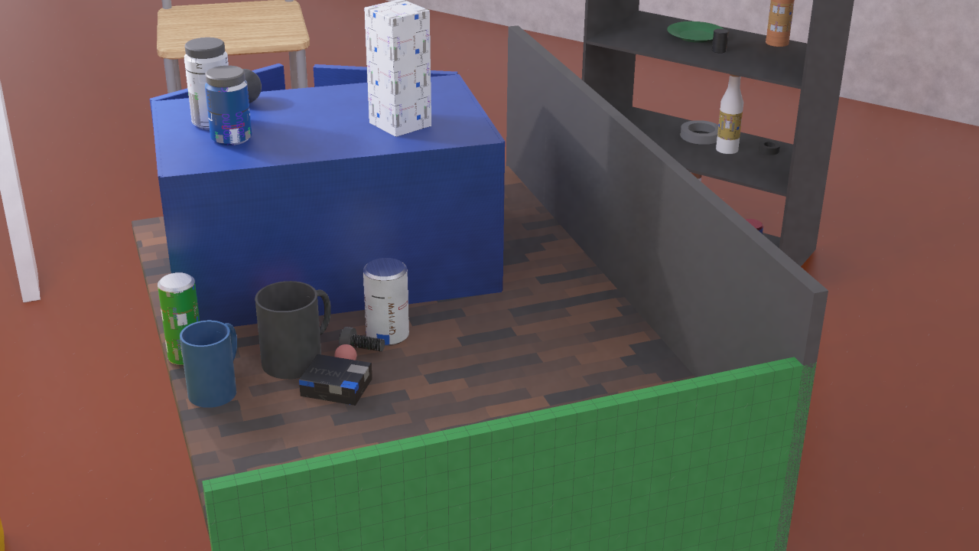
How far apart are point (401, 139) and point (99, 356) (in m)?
1.45

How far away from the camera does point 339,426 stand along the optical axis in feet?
5.75

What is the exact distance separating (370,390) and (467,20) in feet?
12.13

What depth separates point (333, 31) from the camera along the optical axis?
203.65 inches

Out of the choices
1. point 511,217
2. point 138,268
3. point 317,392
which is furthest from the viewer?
point 138,268

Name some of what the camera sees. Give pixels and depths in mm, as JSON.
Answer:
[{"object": "mug", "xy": [290, 329], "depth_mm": 1812}, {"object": "can", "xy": [386, 300], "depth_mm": 1888}]

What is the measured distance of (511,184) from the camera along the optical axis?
243.1cm

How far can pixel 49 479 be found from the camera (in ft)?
8.74

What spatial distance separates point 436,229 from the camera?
78.27 inches

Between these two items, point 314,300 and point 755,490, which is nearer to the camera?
point 755,490

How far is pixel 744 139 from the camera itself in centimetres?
350.3

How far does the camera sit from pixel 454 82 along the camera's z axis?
216.5 centimetres

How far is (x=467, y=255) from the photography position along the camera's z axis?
2025 millimetres

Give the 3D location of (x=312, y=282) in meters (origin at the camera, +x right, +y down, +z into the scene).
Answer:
(-0.277, 0.011, 1.976)

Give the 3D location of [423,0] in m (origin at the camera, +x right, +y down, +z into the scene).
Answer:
(-0.285, -1.183, 5.433)

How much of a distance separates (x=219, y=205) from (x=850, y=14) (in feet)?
6.47

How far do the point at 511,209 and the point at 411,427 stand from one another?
69.1cm

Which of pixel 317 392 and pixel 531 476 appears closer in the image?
pixel 531 476
